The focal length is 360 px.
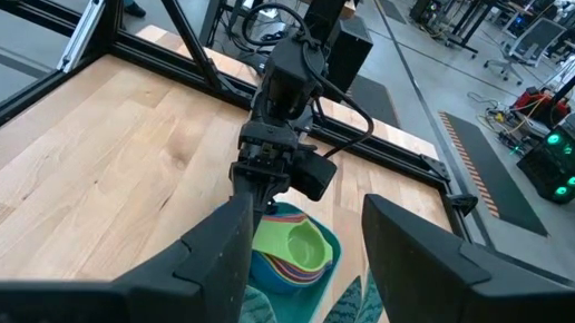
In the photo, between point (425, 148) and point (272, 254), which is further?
point (425, 148)

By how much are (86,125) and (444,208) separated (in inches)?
24.85

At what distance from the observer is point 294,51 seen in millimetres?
388

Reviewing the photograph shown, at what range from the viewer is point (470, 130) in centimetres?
343.7

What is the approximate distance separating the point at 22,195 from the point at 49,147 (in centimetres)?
8.0

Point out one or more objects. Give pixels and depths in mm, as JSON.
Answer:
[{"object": "nested measuring cups", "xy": [292, 250], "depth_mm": 396}]

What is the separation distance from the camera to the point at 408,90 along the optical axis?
3.59 m

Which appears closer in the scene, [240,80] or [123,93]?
[123,93]

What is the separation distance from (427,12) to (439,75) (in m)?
1.77

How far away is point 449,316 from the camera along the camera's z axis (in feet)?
0.21

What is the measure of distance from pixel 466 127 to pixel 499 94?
1.73 metres

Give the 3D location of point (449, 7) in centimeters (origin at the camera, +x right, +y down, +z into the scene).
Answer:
(245.9, -235.1, 540.0)

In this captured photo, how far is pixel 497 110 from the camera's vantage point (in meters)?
4.06

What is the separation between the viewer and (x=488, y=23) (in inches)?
230.86

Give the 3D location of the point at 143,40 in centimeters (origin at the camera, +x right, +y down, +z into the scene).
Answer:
(-27.7, -23.2, 66.4)

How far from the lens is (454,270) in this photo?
0.06 meters

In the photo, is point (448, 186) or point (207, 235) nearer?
point (207, 235)

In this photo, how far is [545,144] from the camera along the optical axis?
10.607 feet
